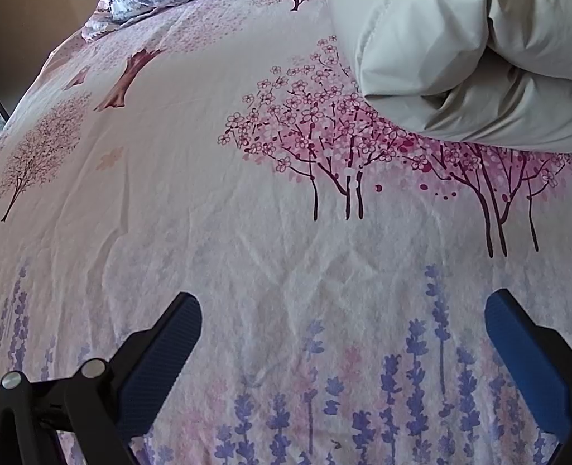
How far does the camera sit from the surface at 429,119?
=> About 13.3 cm
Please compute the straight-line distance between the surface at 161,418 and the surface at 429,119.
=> About 19.0 cm
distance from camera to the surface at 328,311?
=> About 15.7 cm
